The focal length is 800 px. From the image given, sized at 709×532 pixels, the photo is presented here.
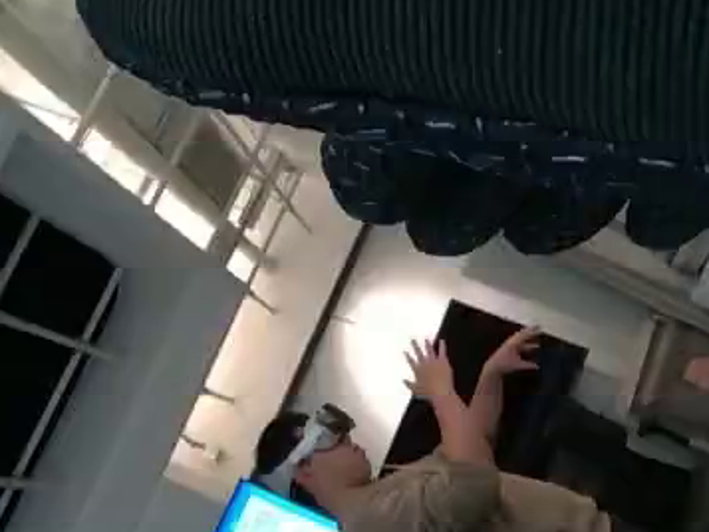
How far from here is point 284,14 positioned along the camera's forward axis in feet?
0.28

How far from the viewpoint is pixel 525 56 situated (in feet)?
0.24

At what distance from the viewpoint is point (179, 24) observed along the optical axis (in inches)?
3.64

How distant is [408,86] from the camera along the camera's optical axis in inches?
3.28

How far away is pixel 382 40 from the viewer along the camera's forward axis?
0.270ft

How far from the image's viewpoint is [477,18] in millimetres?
75

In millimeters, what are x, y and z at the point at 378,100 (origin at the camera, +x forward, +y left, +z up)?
(86, -3, 17)

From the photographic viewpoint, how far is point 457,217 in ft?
0.42

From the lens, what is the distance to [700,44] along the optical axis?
2.62 inches

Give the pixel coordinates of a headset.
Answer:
(334, 423)

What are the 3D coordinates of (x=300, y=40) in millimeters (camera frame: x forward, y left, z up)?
(87, 5, 24)

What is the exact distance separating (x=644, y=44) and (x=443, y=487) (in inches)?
47.39
